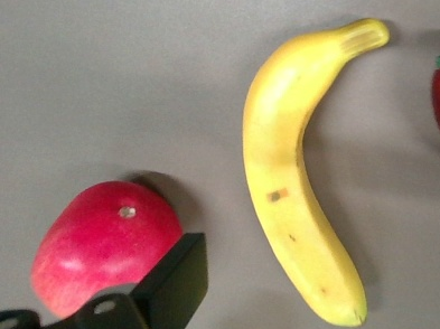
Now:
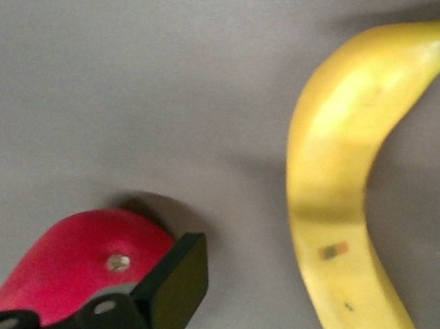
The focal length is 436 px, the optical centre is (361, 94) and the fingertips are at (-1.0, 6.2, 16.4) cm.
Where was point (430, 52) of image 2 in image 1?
[334, 49]
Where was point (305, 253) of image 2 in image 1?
[257, 198]
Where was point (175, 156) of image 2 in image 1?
[167, 141]
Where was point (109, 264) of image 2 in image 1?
[120, 213]
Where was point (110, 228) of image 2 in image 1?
[120, 191]
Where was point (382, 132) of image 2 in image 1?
[306, 107]
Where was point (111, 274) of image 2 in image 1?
[123, 219]
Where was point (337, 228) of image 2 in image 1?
[279, 178]
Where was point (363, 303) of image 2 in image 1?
[303, 235]
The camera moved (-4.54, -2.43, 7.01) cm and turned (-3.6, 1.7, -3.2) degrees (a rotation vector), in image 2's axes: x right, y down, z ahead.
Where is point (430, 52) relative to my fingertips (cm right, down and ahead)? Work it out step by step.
Match in image 1: (334, 49)
Lens distortion: small
With the camera's turn undone = (334, 49) rotated by (3.6, -1.7, 3.2) degrees = (324, 19)
Shift in x = 324 - 430 = -106 px
Pixels from centre = 324 - 361 = -37 px
Depth = (focal length × move right - pixels from centre × move ahead) / shift = (436 × (-4.54) - (-37) × 7.01) / (-106) = (-1979.44 - (-259.37)) / (-106) = -1720.07 / (-106) = 16.2 cm
Right of the camera = (x - centre x) × depth / focal length = (430 - 361) × 16.2 / 436 = 2.6 cm
Down from the camera = (y - centre y) × depth / focal length = (52 - 94) × 16.2 / 436 = -1.6 cm
From the fingertips = (right, down, depth) - fingertips = (2.6, -1.6, 16.2) - (-1.0, 6.2, 16.4) = (3.6, -7.8, -0.2) cm
Between the fingers? no
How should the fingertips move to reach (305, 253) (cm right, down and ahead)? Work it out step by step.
Match in image 1: (257, 198)
Lens distortion: small
With the camera's turn undone = (257, 198) rotated by (3.6, -1.7, 3.2) degrees = (240, 164)
Shift in y = 164 - 253 = -89 px
Pixels from centre = 164 - 94 = 70 px
Depth = (focal length × move down - pixels from centre × move ahead) / shift = (436 × (-2.43) - 70 × 7.01) / (-89) = (-1059.48 - 490.7) / (-89) = -1550.18 / (-89) = 17.4 cm
Right of the camera = (x - centre x) × depth / focal length = (305 - 361) × 17.4 / 436 = -2.2 cm
Down from the camera = (y - centre y) × depth / focal length = (253 - 94) × 17.4 / 436 = 6.3 cm
From the fingertips = (right, down, depth) - fingertips = (-2.2, 6.3, 17.4) - (-1.0, 6.2, 16.4) = (-1.2, 0.1, 1.0) cm
Between the fingers? maybe
